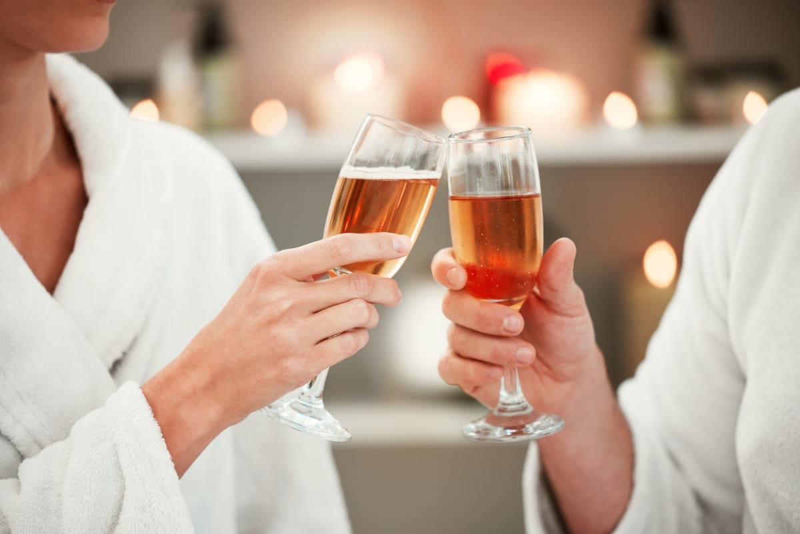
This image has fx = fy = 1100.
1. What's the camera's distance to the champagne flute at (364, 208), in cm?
64.2 cm
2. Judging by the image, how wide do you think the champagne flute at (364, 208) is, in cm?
5.3 cm
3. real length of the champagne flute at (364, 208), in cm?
19.0 cm
